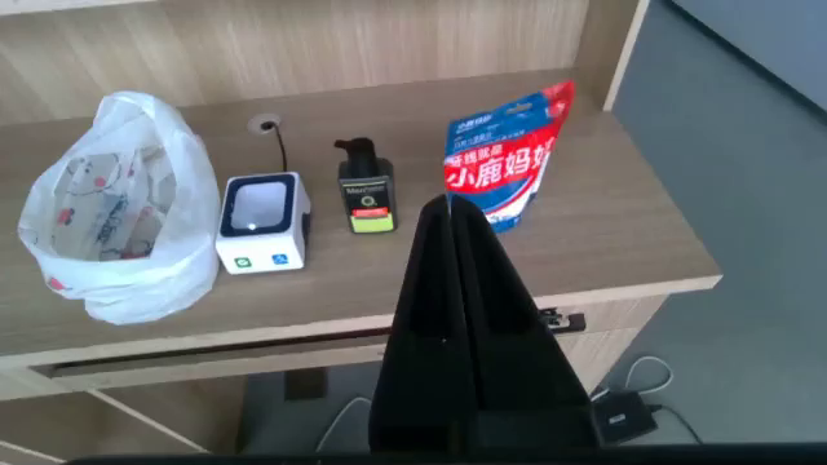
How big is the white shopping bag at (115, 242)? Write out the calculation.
True span: about 24.4 cm
Opposite edges: (70, 298), (200, 140)
Apparent span = sqrt((200 - 70)^2 + (298 - 140)^2) = 205 px
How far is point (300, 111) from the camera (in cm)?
74.7
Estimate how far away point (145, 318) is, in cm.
48.4
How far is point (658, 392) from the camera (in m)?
1.351
